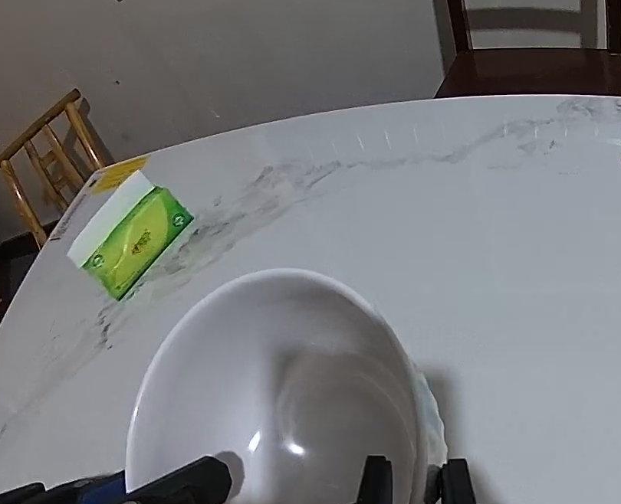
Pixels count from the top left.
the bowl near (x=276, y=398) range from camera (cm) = 18.5
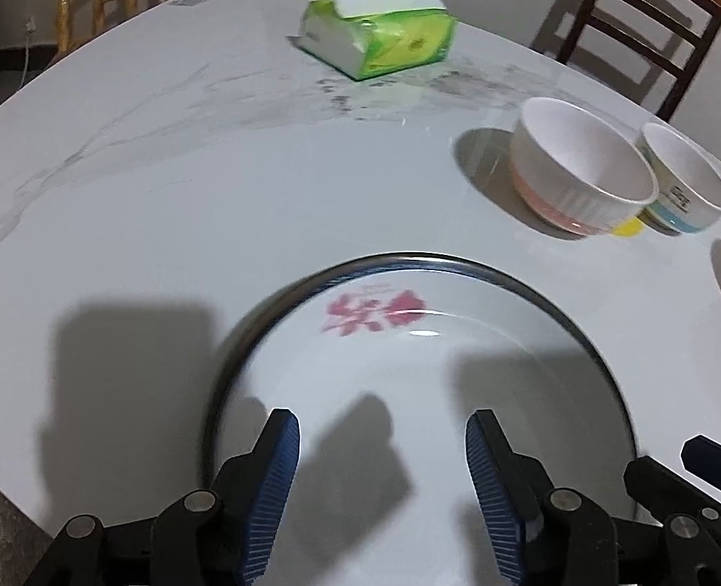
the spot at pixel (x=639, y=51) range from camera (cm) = 74.3
